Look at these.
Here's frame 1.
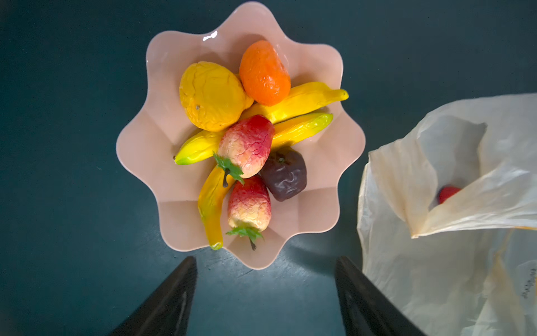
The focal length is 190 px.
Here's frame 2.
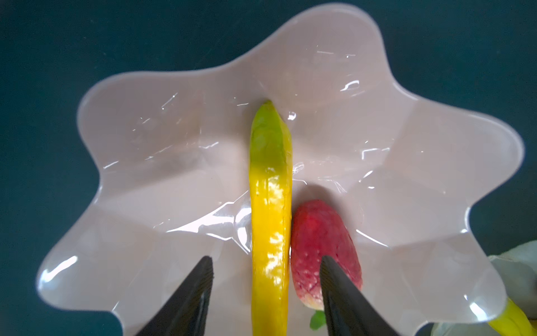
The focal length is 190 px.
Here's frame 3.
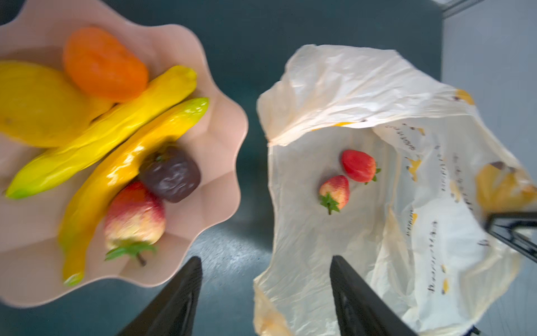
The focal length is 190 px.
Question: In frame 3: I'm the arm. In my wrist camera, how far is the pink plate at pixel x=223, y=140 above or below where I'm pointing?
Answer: up: 0.9 cm

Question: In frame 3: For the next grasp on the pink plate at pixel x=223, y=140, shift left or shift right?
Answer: left

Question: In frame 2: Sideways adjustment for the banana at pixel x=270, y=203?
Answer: right: 0.2 cm

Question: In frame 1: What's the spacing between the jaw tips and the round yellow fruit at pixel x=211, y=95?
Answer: 14.1 cm

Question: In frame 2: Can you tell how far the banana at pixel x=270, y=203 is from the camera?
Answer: 11.6 cm

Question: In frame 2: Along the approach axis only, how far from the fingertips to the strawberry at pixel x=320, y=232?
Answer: 3.6 cm

